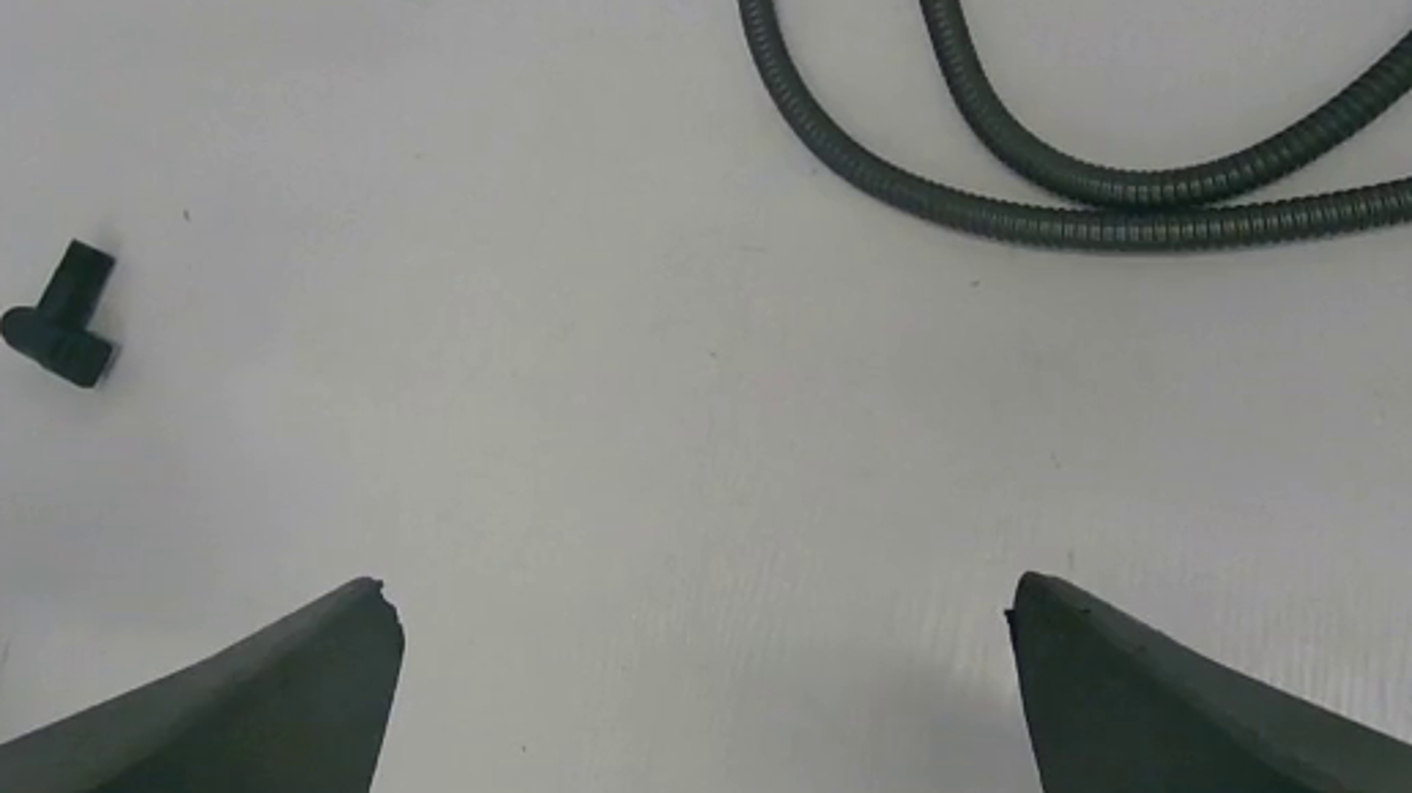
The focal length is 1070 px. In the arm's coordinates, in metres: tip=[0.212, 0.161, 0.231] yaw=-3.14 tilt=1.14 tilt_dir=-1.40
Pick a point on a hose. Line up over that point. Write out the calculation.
Hose: at (1123, 239)
Spot straight below the gripper: (948, 667)
Error right in the picture ≈ 0.066 m
Error up in the picture ≈ 0.138 m
Picture right, in the arm's axes = (cos(yaw), sin(yaw)) = (cos(-3.14), sin(-3.14)) = (-1.000, -0.002)
Picture up, in the arm's axes = (-sin(yaw), cos(yaw)) = (0.002, -1.000)
Move = error right * picture right + error up * picture up = 0.066 * (-1.000, -0.002) + 0.138 * (0.002, -1.000) = (-0.066, -0.138) m
Target = tip + move = (0.212, 0.161) + (-0.066, -0.138) = (0.146, 0.023) m
Length of the move = sqrt((-0.066)^2 + (-0.138)^2) = 0.153 m
Already lined up (within 0.02 m)? 0.153 >= 0.02, so no
